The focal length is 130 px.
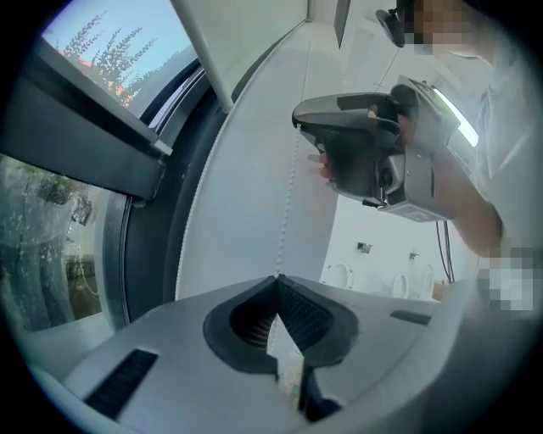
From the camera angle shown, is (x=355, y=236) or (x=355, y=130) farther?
(x=355, y=236)

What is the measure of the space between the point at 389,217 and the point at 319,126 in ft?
7.343

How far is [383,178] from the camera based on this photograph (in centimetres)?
9.6

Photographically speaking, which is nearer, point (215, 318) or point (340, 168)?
point (215, 318)

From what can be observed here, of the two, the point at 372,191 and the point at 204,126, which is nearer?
the point at 372,191

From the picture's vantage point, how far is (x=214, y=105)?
0.595 feet

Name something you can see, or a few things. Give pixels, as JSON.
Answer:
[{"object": "bead chain", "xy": [289, 191]}]

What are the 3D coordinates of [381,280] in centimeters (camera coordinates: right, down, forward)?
(156.3, 94.6, 139.0)

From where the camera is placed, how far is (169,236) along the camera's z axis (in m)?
0.160

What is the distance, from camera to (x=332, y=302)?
2.41 inches

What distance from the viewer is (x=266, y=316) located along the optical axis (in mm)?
85

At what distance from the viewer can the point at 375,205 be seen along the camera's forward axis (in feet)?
0.409

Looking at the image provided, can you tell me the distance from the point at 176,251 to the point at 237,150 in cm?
19.8

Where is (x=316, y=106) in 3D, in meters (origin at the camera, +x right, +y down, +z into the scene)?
(0.041, -0.102, 0.095)

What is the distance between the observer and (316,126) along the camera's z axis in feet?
0.345

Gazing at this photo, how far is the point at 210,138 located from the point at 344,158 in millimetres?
211

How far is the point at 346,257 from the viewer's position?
152.0 cm

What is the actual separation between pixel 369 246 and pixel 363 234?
0.596 feet
